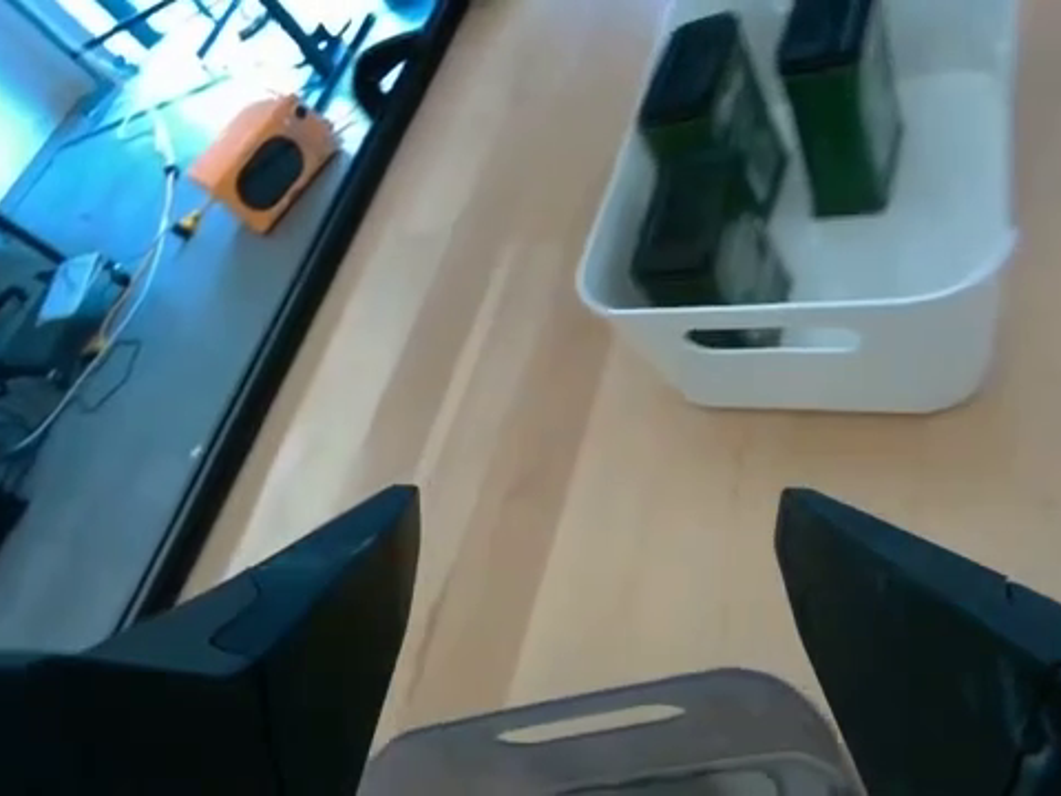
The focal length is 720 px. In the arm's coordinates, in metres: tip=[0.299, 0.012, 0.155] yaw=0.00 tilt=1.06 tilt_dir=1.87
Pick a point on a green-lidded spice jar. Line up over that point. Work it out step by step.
Green-lidded spice jar: at (708, 264)
Spot straight below the gripper: (805, 739)
Offset right in the image ≈ 0.014 m, after correcting for the viewing angle (in raw pixels, the point is left of the landing spot)
Offset up in the image ≈ 0.130 m
Image right, in the arm's axes = (cos(yaw), sin(yaw)) = (cos(0.00), sin(0.00)) = (1.000, 0.000)
Image up, in the arm's axes = (-sin(yaw), cos(yaw)) = (0.000, 1.000)
Move = offset right × image right + offset up × image up = 0.014 × (1.000, 0.000) + 0.130 × (0.000, 1.000) = (0.014, 0.130) m
New position = tip + move = (0.299, 0.012) + (0.014, 0.130) = (0.313, 0.142) m
Length of the move = √(0.014² + 0.130²) = 0.131 m
Lined up already (within 0.02 m)? 0.131 ≥ 0.02, so no
